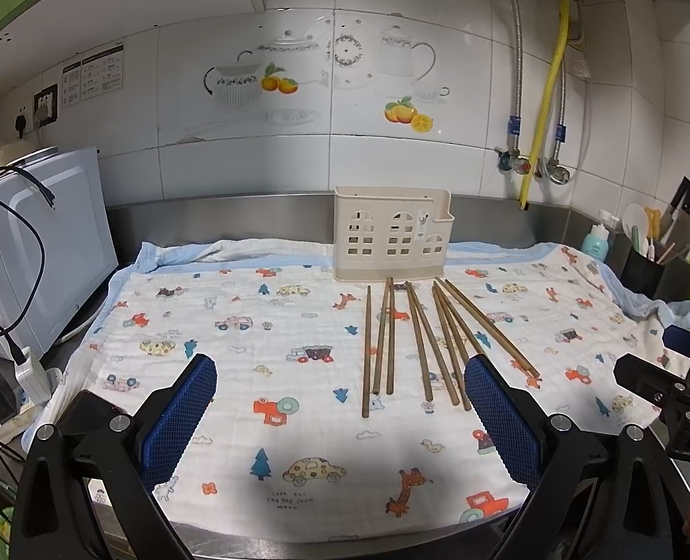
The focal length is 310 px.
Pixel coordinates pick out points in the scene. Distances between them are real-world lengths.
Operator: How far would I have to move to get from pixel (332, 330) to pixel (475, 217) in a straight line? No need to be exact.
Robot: 426 mm
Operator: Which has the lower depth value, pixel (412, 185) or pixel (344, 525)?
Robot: pixel (344, 525)
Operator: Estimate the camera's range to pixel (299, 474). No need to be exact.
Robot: 220 mm
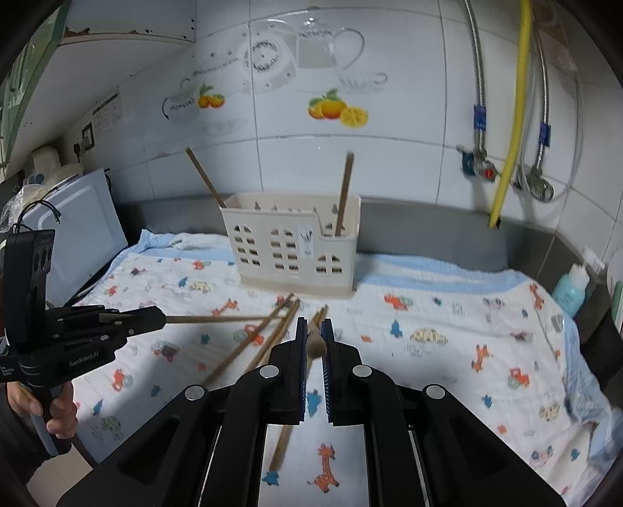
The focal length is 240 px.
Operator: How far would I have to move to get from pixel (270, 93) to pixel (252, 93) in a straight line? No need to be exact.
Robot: 34 mm
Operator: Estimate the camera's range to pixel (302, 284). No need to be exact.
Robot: 362 mm
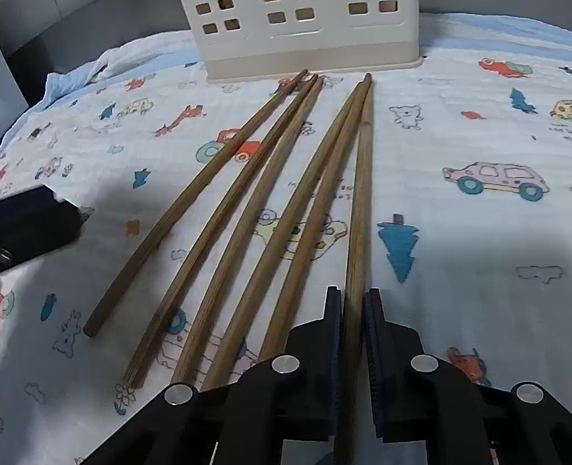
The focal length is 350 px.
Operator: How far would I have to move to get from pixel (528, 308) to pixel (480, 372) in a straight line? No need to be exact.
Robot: 34 mm
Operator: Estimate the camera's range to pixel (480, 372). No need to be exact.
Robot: 102 mm
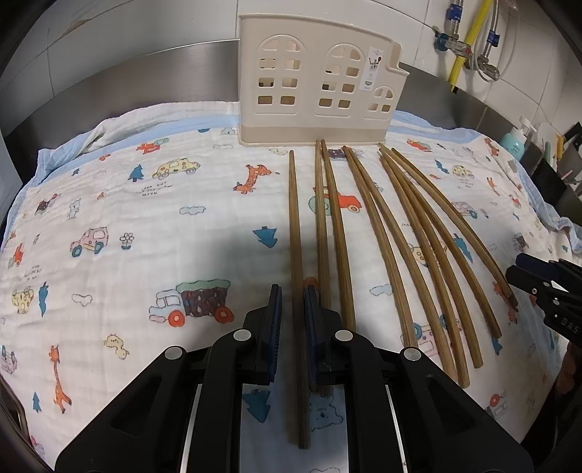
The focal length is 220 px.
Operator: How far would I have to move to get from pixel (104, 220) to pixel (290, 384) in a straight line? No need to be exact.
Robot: 192 mm
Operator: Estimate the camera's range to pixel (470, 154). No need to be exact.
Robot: 327 mm
